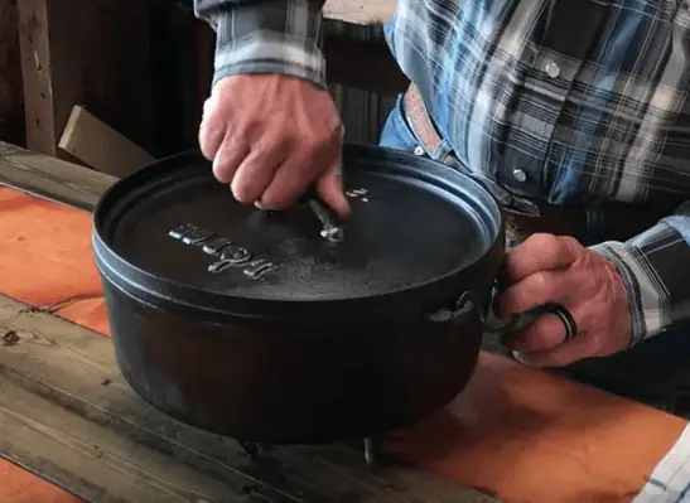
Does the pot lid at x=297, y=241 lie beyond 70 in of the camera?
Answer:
No
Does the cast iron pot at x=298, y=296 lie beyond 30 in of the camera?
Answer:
Yes
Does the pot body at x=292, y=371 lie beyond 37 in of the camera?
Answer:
Yes
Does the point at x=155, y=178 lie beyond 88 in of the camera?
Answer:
No
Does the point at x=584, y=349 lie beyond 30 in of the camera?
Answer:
Yes
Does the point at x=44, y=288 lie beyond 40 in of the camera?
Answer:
Yes
